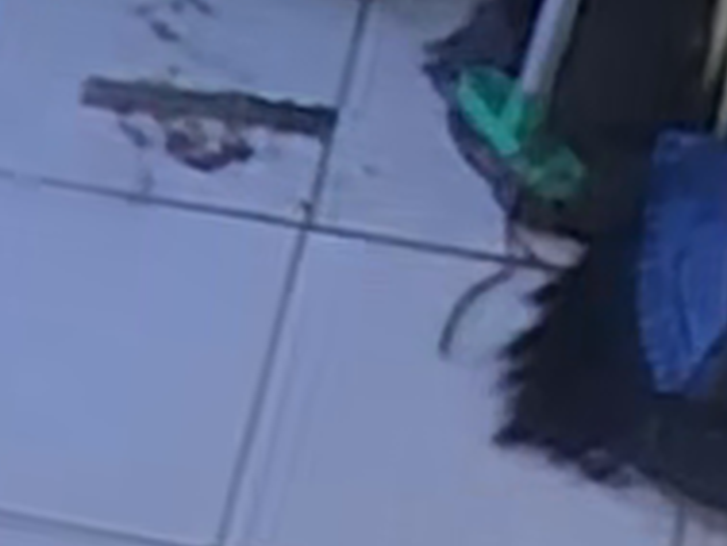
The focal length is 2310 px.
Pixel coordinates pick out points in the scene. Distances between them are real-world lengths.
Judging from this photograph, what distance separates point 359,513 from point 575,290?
24.3 cm

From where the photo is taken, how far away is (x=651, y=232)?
68.39 inches

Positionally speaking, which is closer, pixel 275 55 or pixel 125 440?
pixel 125 440

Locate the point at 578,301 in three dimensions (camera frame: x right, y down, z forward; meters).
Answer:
(0.152, 0.021, 1.670)

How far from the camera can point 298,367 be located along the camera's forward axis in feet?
5.395

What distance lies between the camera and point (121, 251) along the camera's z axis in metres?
1.701

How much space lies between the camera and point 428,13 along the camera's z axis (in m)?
1.801

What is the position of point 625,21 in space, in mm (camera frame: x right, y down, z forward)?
(203, -196, 1846)

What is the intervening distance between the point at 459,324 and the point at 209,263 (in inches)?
7.50

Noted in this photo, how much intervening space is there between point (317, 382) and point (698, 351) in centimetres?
26.7

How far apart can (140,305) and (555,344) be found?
297mm

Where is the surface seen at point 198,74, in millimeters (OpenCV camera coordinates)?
(-127, -153, 1787)

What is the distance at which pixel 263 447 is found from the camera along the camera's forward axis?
1602 mm

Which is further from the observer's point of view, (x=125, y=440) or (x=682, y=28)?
(x=682, y=28)

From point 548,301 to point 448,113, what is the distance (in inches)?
6.89

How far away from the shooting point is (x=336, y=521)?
5.096ft

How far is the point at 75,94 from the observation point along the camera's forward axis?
1777 millimetres

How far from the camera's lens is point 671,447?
1591 millimetres

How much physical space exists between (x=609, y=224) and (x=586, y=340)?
0.119 metres

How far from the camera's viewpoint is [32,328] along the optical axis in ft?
5.443
